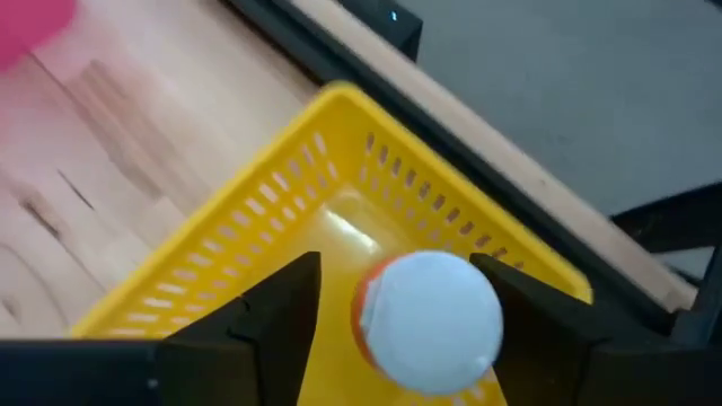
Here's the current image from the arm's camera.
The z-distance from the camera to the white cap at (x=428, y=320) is 0.071m.
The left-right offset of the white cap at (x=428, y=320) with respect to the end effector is 0.002m to the right.
